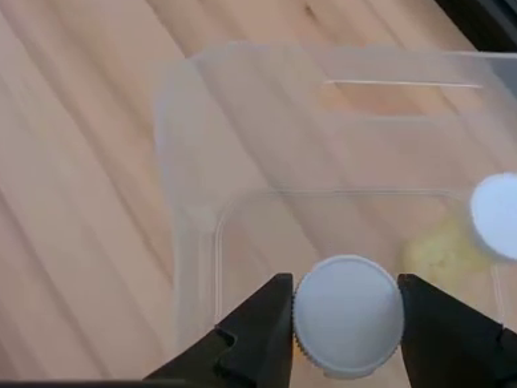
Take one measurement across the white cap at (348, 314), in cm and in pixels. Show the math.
Physical span ~ 2.7 cm
Edge pixels: (348, 255), (348, 378)
Span in pixels = 378 - 255 = 123 px
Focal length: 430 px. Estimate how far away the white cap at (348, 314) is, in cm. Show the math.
Depth = focal length * physical span / span in pixels = 430 * 2.7 / 123 = 9.4 cm
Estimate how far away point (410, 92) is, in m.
0.21
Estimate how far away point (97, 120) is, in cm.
18.4
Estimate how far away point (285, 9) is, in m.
0.21
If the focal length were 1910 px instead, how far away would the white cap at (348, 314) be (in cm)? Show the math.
Depth = focal length * physical span / span in pixels = 1910 * 2.7 / 123 = 41.9 cm
